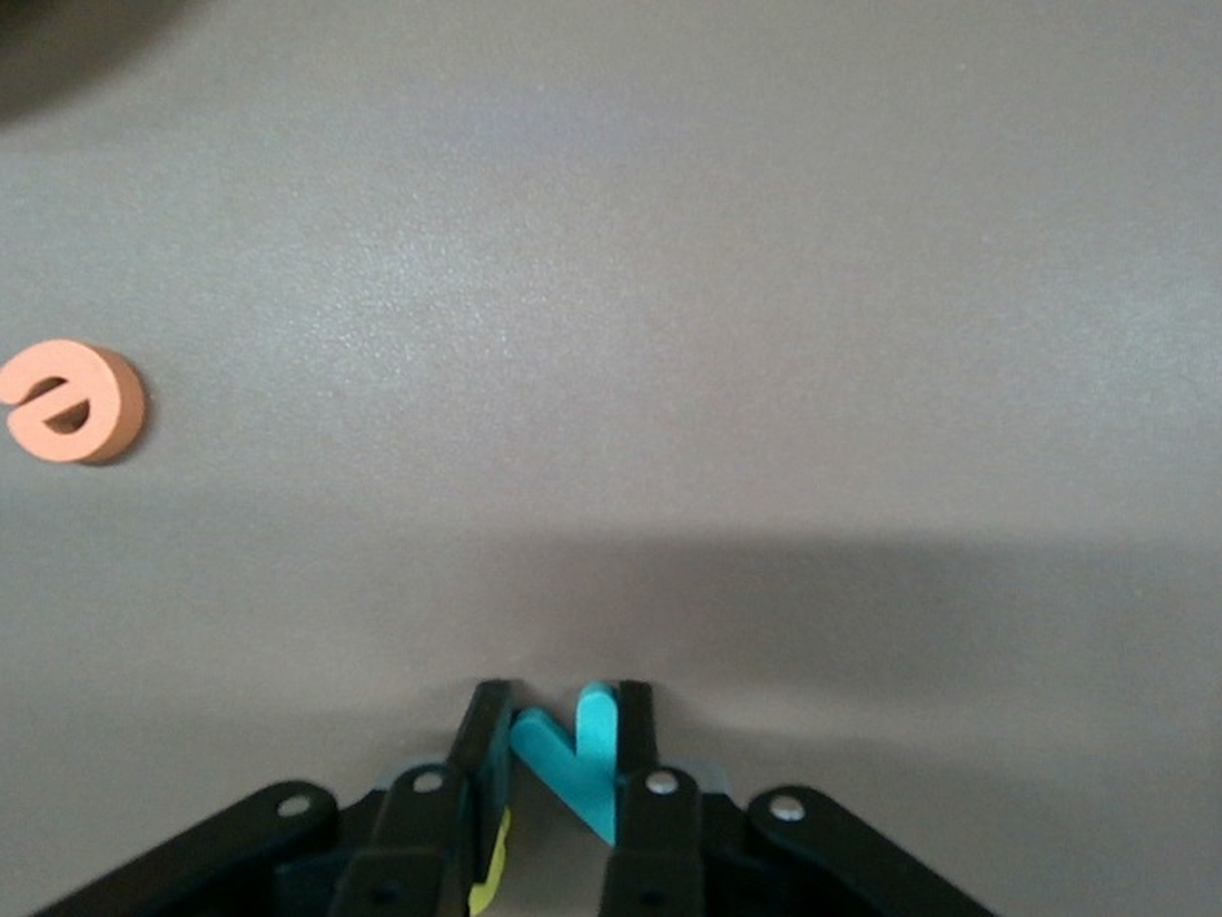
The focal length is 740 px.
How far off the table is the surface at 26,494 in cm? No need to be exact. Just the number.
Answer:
0
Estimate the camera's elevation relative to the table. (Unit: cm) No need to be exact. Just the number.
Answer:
16
